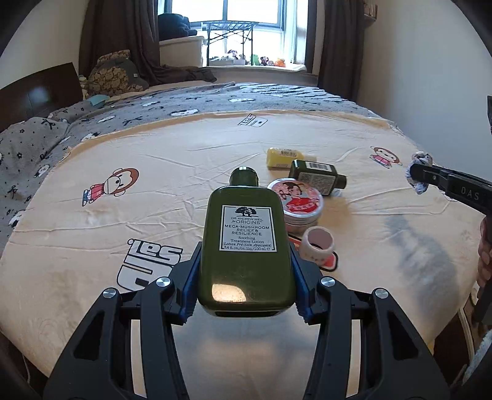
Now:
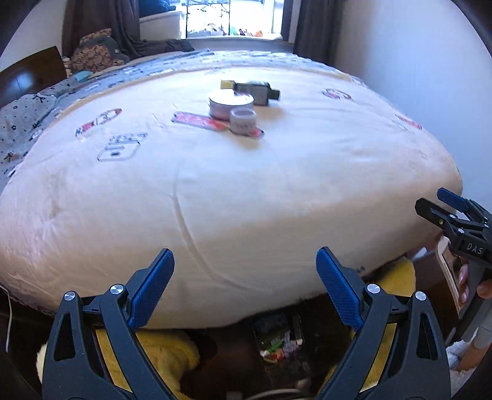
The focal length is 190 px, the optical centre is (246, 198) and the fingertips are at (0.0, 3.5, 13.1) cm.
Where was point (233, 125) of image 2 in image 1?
[306, 255]
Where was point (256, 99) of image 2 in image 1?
[320, 191]
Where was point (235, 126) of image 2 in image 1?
[309, 258]
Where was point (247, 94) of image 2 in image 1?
[314, 190]
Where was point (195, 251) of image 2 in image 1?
out of view
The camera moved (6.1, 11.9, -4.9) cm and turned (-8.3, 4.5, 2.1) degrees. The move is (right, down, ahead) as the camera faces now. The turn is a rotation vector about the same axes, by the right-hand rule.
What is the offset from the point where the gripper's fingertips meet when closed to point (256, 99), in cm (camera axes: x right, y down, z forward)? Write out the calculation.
Same point in image 1: (320, 191)
Lens distortion: too large to triangulate
Depth by eye: about 29.4 cm
Right of the camera: about 1.7 cm
Down from the camera: about -16.9 cm
Offset = (right, down, depth) - fingertips = (1.7, -16.9, 29.4) - (0.0, 3.5, 13.1) = (1.7, -20.4, 16.3) cm
Between the fingers? no
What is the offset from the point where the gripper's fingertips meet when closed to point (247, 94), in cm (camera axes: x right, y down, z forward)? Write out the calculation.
Same point in image 1: (314, 190)
Lens distortion: too large to triangulate
Depth by eye: about 26.2 cm
Right of the camera: about 0.2 cm
Down from the camera: about -16.0 cm
Offset = (right, down, depth) - fingertips = (0.2, -16.0, 26.2) - (0.0, 3.5, 13.1) = (0.2, -19.5, 13.1) cm
Between the fingers? no
